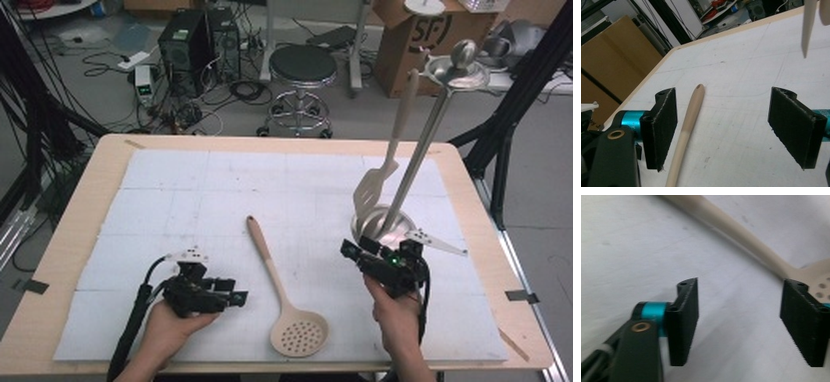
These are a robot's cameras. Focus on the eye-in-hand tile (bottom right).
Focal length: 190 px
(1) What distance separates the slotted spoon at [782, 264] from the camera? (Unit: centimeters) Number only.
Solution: 17.4
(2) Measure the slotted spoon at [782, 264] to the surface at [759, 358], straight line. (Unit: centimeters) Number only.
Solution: 9.3
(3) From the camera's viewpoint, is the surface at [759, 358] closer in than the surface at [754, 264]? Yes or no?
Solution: Yes
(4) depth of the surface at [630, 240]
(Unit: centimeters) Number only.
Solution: 12.3
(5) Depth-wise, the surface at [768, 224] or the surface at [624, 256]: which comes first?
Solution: surface at [624, 256]
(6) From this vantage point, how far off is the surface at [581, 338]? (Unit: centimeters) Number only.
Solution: 9.0
